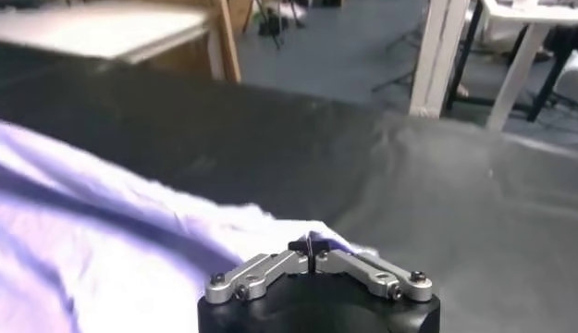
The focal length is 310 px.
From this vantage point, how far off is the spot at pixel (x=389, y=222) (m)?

0.33 m

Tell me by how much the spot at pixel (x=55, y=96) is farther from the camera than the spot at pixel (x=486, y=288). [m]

0.35 m

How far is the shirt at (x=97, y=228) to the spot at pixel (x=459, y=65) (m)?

2.15 m

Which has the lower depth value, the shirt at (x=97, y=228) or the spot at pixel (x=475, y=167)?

The shirt at (x=97, y=228)

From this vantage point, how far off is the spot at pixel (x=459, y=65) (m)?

1.91 m

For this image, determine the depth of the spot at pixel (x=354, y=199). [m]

0.36 m

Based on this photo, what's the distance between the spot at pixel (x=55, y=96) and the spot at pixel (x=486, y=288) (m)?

0.78 m

